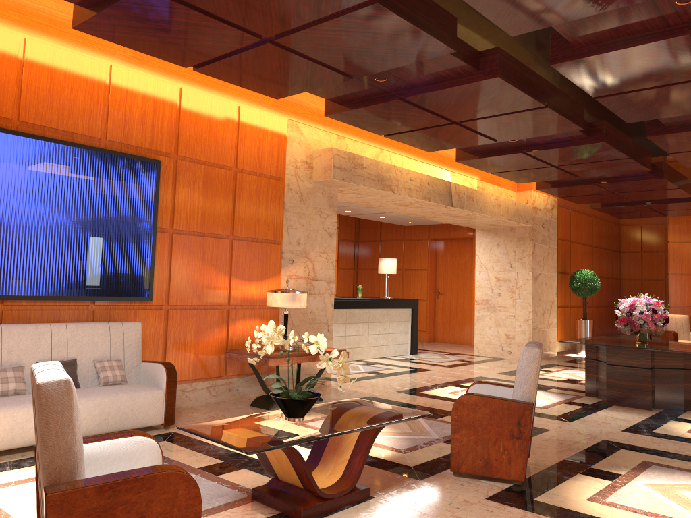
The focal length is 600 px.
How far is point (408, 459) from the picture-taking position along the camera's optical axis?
15.5ft

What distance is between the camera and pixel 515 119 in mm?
6701

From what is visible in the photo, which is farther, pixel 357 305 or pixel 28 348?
pixel 357 305

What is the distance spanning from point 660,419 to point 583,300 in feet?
24.6

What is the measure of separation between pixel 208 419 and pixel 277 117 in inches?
147

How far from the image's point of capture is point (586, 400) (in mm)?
7622

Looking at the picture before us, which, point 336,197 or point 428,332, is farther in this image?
point 428,332

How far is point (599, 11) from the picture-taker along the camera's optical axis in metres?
4.10

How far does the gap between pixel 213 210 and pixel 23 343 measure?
2458 mm

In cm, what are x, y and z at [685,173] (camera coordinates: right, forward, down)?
(768, 1350, -139)

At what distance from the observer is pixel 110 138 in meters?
5.85

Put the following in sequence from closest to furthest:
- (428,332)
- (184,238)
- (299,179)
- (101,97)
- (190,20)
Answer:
1. (190,20)
2. (101,97)
3. (184,238)
4. (299,179)
5. (428,332)

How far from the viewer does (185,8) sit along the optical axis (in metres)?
4.27

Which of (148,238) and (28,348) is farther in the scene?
(148,238)

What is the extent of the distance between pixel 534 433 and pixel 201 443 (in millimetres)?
3121

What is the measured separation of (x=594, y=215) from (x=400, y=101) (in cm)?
1182

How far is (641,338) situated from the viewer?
25.5ft

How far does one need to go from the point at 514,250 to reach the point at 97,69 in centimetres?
926

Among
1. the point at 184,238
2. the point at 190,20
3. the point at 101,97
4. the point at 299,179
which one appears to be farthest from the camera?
the point at 299,179

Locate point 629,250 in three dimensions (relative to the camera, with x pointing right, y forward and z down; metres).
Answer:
(8.35, 17.60, 0.46)

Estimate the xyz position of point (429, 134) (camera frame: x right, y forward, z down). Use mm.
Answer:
(1052, 7490, -1260)

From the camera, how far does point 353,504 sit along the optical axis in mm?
3688

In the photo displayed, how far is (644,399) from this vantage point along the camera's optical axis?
7.17 meters
